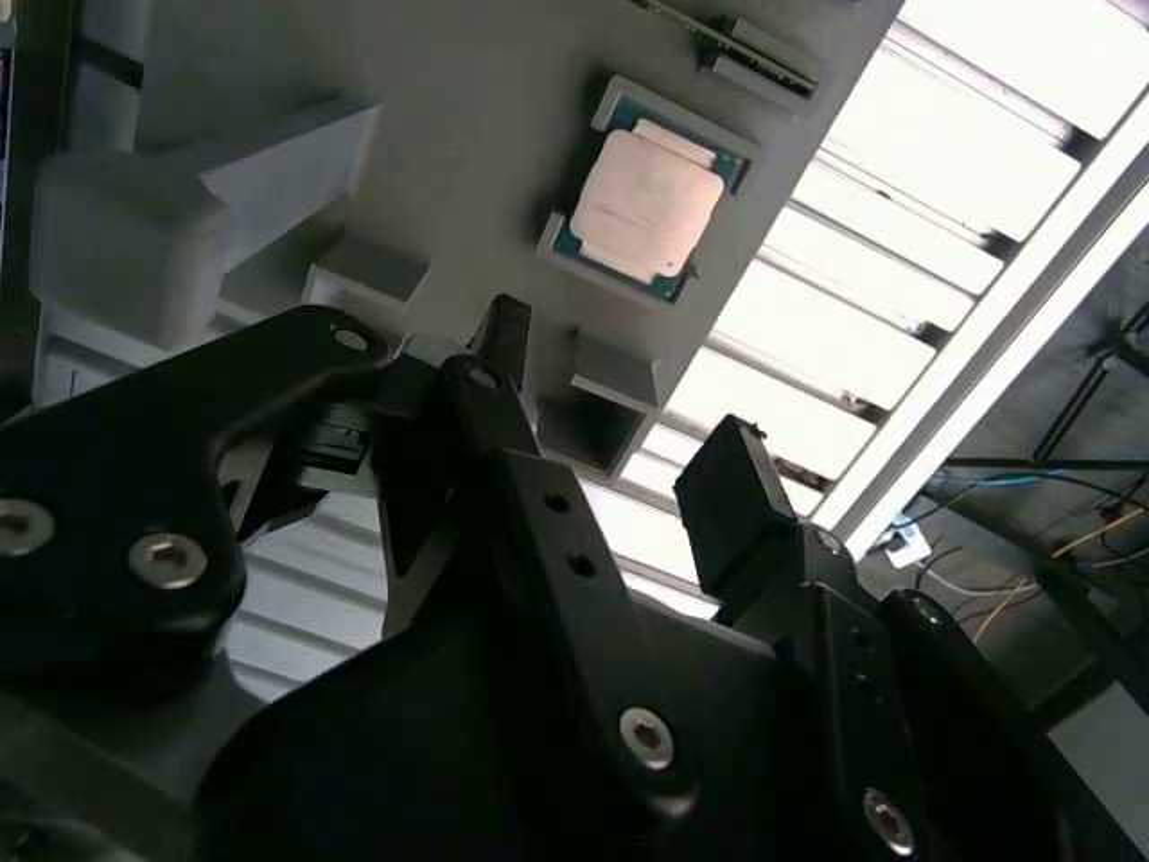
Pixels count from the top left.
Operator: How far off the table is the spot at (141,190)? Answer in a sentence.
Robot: Its height is 14 centimetres.
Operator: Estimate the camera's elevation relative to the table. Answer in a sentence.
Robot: It's 26 centimetres up.
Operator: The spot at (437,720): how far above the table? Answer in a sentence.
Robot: It's 22 centimetres up.
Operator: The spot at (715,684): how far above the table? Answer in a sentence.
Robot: Its height is 21 centimetres.
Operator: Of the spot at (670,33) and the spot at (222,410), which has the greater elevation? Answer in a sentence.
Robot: It's the spot at (222,410).
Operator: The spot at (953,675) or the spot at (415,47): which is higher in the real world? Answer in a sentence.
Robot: It's the spot at (953,675).
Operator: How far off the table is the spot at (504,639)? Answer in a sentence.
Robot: Its height is 21 centimetres.
